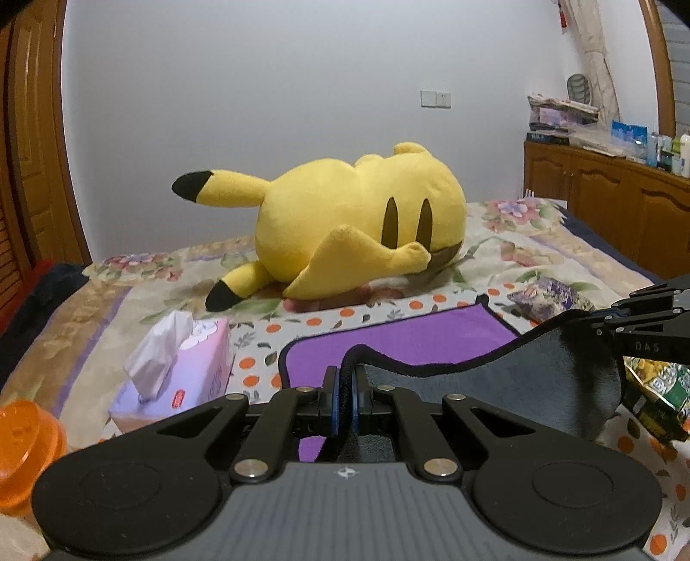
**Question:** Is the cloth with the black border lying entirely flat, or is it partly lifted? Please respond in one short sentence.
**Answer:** The cloth is partly lifted.

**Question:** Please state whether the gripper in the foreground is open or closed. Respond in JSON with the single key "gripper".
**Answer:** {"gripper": "closed"}

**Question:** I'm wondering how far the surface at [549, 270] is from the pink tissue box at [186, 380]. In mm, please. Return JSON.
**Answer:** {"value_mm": 621}

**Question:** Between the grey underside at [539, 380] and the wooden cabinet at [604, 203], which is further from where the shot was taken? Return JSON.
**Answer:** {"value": "wooden cabinet"}

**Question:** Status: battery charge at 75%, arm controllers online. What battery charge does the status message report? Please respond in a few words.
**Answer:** 75%

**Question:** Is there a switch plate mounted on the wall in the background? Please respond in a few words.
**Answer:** Yes, there is.

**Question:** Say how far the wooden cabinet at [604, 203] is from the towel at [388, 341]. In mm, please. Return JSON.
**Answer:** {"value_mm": 1397}

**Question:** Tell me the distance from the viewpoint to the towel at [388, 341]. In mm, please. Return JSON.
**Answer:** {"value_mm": 378}

